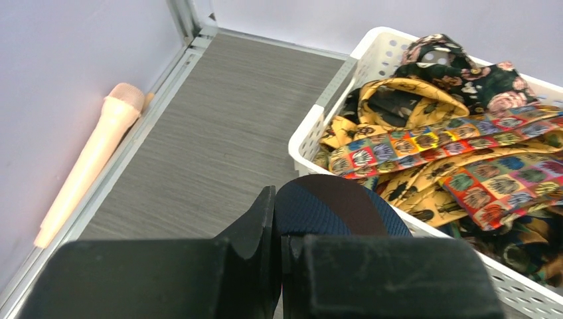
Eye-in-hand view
Is the white basket located at (370, 64) farther than 19 inches from the gripper's fingertips by straight-line distance?
No.
With the white basket located at (370, 64) as the fixed target, is the fabric located at (442, 136) moved down or up in the image?
up
As seen in the picture, which way should the gripper move horizontally to close the gap between itself and the fabric located at (442, 136)?
right
